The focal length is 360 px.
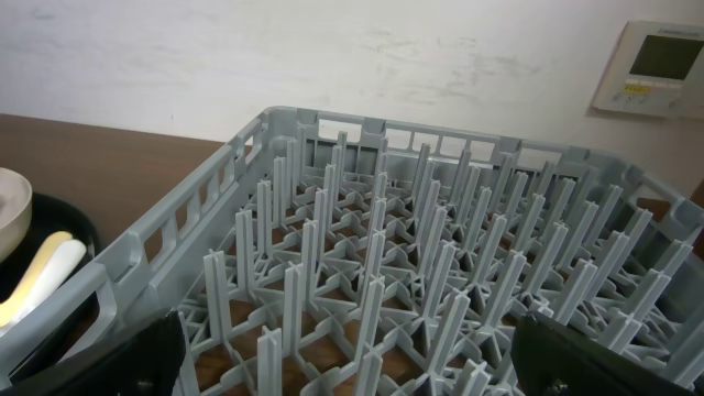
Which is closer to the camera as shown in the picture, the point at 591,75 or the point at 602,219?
the point at 602,219

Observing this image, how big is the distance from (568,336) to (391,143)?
0.477 metres

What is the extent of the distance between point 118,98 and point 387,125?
18.52 inches

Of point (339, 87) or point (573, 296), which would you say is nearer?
point (573, 296)

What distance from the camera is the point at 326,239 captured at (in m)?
0.412

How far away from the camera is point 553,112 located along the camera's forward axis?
1.829 ft

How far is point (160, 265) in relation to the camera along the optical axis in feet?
0.877

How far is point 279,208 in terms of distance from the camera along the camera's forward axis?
425 mm

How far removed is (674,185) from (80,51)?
1011mm

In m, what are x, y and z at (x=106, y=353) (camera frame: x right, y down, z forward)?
(-0.046, 0.030, 0.066)

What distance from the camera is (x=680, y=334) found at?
31.5 centimetres

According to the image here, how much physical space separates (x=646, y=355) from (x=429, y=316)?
0.636 feet

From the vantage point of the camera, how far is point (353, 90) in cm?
56.9

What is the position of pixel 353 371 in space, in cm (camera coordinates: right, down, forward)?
(0.4, 13.2, 26.8)

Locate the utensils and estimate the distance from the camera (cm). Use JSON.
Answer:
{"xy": [33, 279], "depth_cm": 29.8}

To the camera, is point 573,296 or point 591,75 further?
point 591,75

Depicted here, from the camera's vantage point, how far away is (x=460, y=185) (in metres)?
0.499

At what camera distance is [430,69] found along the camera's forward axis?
54.3 cm
